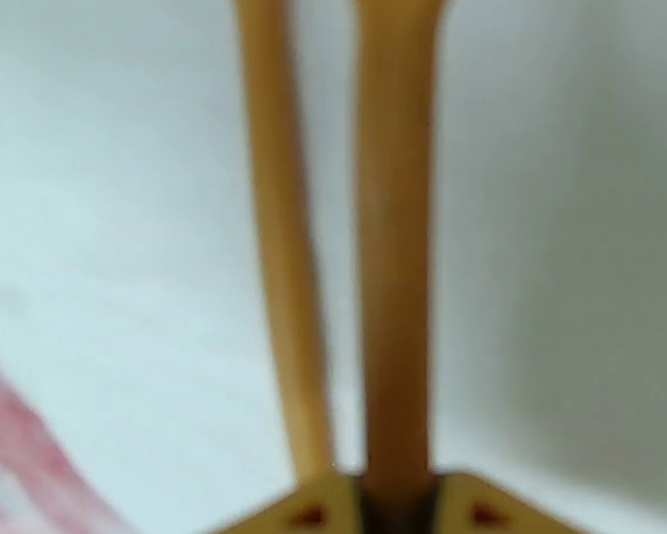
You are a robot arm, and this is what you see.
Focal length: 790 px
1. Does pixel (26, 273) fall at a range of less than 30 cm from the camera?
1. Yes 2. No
1
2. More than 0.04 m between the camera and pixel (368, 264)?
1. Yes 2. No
1
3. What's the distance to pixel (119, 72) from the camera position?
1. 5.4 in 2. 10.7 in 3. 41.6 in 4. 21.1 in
1
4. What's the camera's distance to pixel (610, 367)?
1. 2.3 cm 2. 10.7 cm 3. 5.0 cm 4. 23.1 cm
2
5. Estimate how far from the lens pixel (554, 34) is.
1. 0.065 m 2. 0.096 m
2
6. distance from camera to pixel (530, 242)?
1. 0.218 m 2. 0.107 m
2
